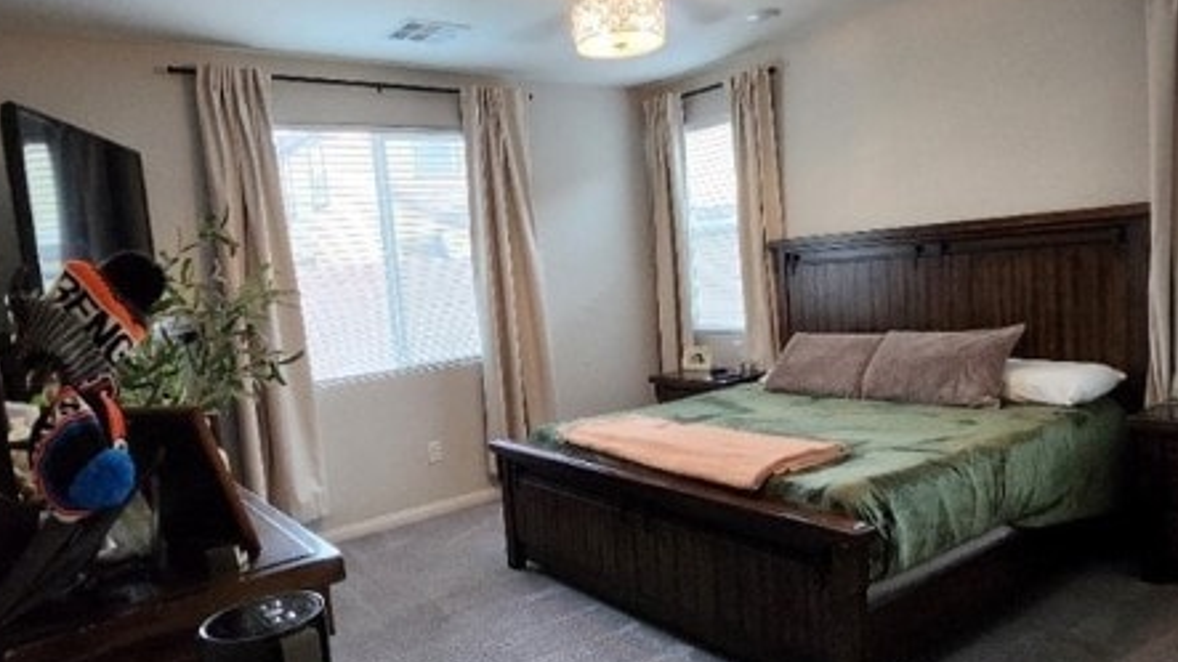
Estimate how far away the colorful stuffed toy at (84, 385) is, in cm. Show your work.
Opposite edges: (78, 260), (109, 515)
Actual size ≈ 36.5 cm
Apparent size = √((109 - 78)² + (515 - 260)²) = 257 px
Focal length ≈ 820 px
Depth = focal length × actual size / apparent size = 820 × 36.5 / 257 = 116.5 cm
